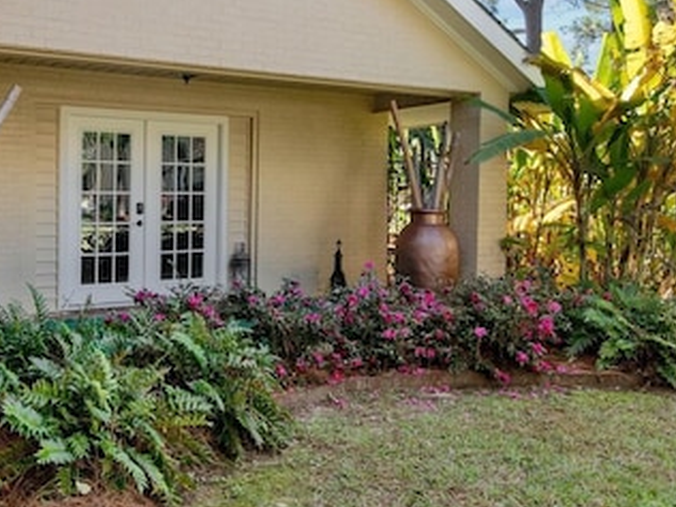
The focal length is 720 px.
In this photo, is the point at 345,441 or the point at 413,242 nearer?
the point at 345,441

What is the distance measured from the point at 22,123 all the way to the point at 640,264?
637 centimetres

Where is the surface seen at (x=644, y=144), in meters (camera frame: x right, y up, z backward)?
(2.82, 1.05, -7.23)

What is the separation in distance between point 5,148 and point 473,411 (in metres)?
5.12

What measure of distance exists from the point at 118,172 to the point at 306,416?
4.25m

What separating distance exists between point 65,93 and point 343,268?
4295 mm

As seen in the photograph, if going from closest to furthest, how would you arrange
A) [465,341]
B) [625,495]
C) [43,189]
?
[625,495]
[465,341]
[43,189]

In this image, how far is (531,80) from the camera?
819 cm

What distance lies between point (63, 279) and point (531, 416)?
4.91 meters

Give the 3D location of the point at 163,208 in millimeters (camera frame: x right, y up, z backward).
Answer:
(-2065, 529, -8285)

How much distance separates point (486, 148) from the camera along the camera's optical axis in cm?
733

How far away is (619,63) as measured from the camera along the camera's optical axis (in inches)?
303

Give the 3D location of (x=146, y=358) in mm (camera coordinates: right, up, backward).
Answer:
(-1181, -642, -4353)

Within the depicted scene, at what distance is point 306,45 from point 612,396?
395 cm

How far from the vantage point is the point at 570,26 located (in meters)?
22.3

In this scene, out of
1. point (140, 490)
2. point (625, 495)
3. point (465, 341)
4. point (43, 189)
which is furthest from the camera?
point (43, 189)

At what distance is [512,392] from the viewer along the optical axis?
19.6 ft

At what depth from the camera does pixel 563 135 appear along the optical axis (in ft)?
25.3

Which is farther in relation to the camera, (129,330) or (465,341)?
(465,341)

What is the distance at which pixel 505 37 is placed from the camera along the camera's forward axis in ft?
25.8

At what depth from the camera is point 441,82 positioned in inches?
310

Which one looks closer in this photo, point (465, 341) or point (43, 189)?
point (465, 341)

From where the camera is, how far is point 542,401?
575cm
